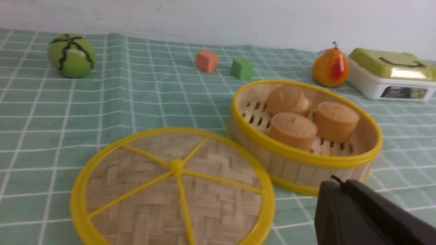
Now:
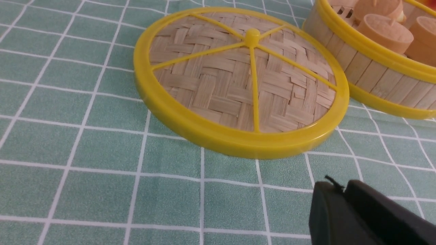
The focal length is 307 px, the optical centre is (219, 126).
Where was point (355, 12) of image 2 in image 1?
[269, 106]
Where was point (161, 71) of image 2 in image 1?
[98, 218]
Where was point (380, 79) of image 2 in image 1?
[297, 172]
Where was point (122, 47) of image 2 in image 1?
[60, 194]
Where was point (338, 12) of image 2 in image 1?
[255, 107]
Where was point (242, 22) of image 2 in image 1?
[169, 146]
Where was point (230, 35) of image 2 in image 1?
[158, 164]
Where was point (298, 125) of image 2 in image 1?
[233, 242]
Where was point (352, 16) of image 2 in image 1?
[267, 110]
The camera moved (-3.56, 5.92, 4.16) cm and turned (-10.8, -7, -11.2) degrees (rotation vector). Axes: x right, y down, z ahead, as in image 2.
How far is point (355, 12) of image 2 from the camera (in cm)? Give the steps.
Same point in image 1: (269, 106)
Lens distortion: small
Without the rotation = (269, 106) rotated by (10.8, 7, 11.2) degrees = (319, 60)
Shift in y = 60 − 12 = 48 px
Pixels from centre = 60 − 126 = -66 px
Depth = (focal length × move down − pixels from centre × move ahead) / shift = (307 × 5.92 − (-66) × 4.16) / 48 = (1817.44 − (-274.56)) / 48 = 2092 / 48 = 43.6 cm
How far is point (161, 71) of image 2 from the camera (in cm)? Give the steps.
Same point in image 1: (98, 218)
Lens distortion: small
Without the rotation = (98, 218) rotated by (10.8, 7, 11.2) degrees = (133, 136)
Shift in y = 136 − 71 = 65 px
Pixels from centre = 136 − 126 = 10 px
Depth = (focal length × move down − pixels from centre × move ahead) / shift = (307 × 5.92 − 10 × 4.16) / 65 = (1817.44 − 41.6) / 65 = 1775.84 / 65 = 27.3 cm
